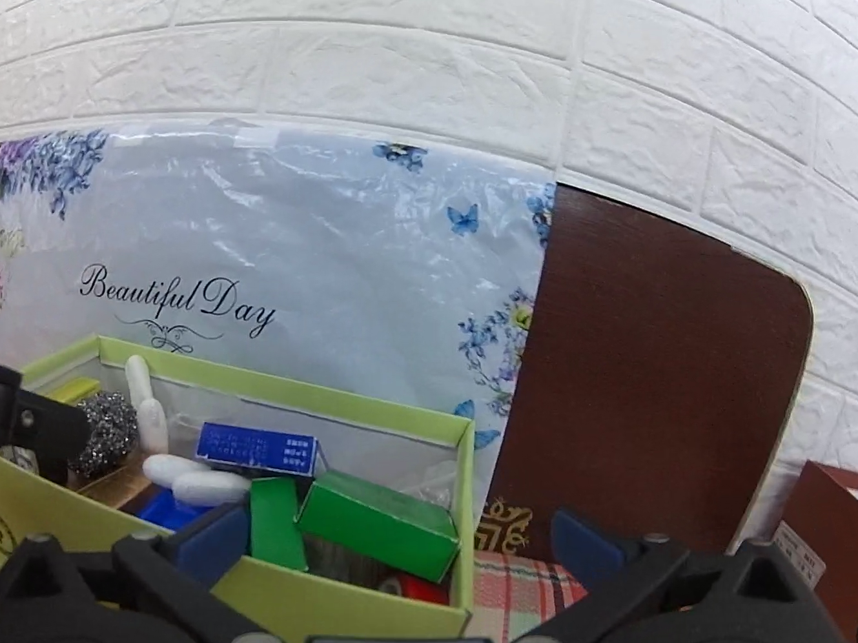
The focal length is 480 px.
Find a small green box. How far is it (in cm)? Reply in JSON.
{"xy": [401, 530], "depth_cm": 17.5}
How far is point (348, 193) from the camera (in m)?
0.263
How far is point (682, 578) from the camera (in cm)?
7.4
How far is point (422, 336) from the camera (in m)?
0.282
